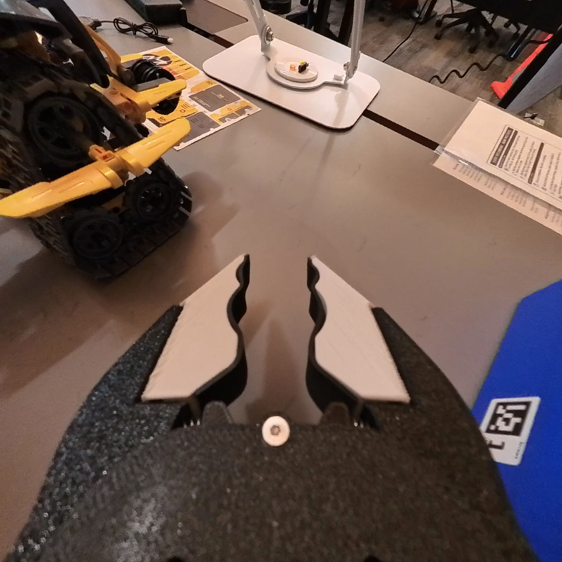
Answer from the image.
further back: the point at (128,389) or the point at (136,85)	point at (136,85)
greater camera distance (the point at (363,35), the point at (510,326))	point at (363,35)
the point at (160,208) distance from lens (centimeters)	19
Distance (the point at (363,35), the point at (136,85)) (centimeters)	334
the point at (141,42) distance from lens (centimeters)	34
